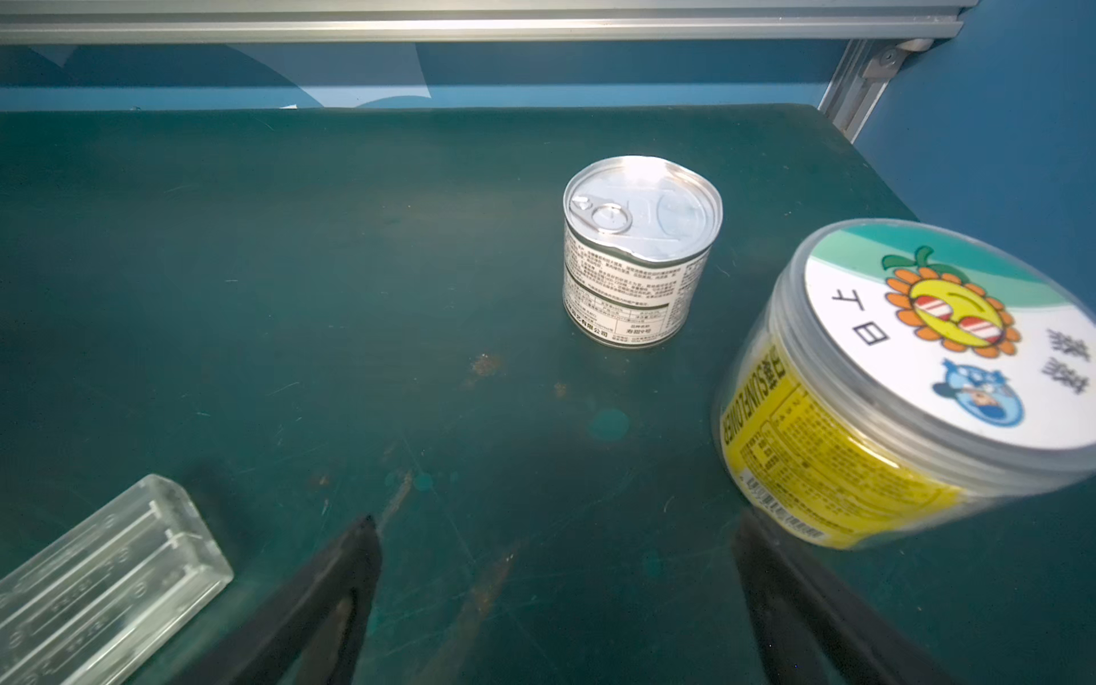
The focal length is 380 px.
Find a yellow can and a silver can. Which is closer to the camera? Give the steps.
Yellow can: pixel (903, 407), depth ≈ 10.4 cm
Silver can: pixel (641, 208), depth ≈ 19.5 cm
Compare the depths: 10.4 < 19.5
Answer: yellow can
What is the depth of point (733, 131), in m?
0.365
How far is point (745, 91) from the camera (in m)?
0.377
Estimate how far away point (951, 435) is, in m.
0.100
